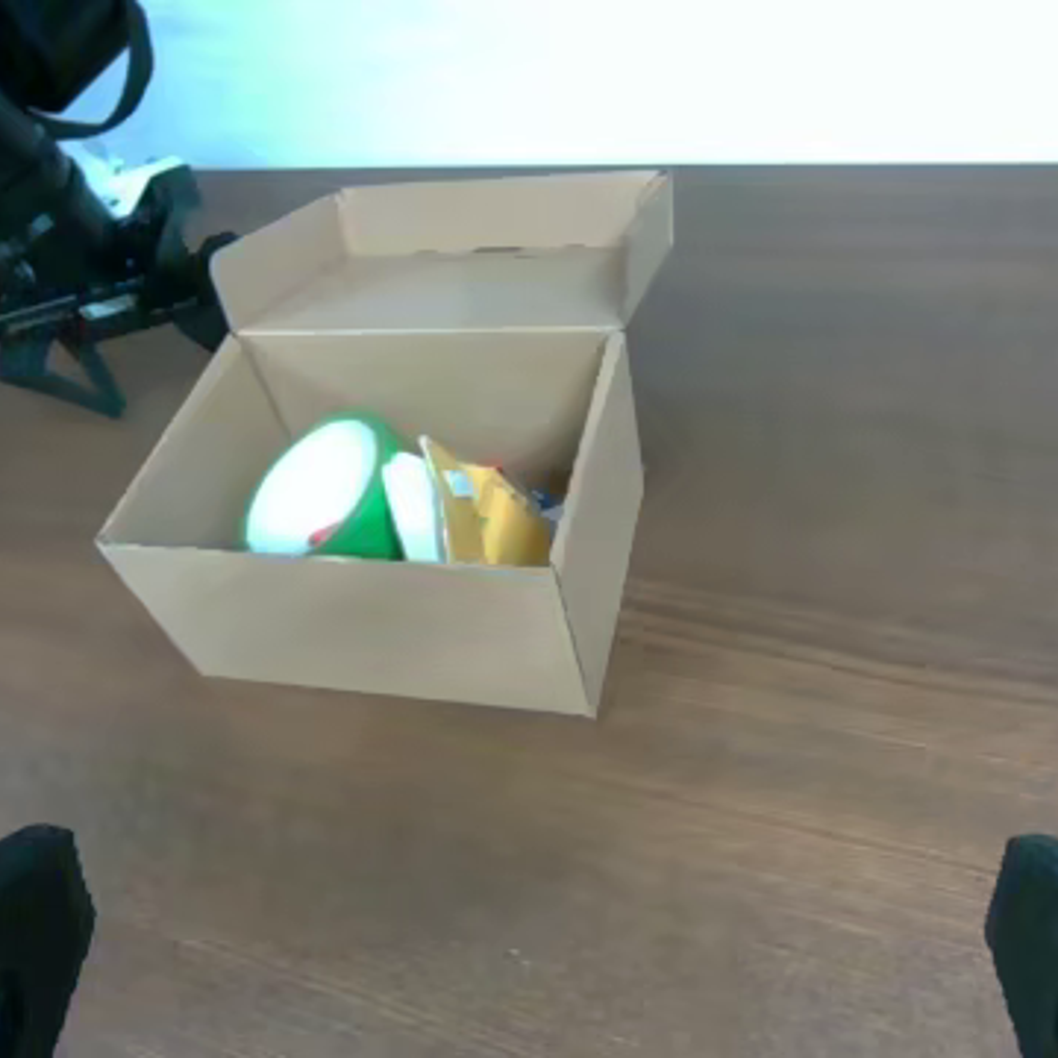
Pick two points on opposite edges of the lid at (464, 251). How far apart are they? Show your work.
Real span ≈ 22.5 cm
Edge pixels: (215, 256), (668, 248)
Apparent span = sqrt((668 - 215)^2 + (256 - 248)^2) = 453 px
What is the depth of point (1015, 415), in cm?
47.5
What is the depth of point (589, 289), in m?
0.465
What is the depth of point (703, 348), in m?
0.551
